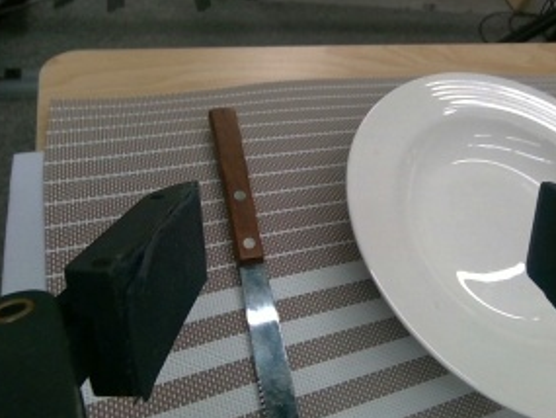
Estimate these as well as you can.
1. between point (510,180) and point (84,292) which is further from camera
point (510,180)
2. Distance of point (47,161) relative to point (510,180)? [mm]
about 274 millimetres
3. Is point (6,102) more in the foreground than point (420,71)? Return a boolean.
false
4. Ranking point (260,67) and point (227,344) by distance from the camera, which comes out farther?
point (260,67)
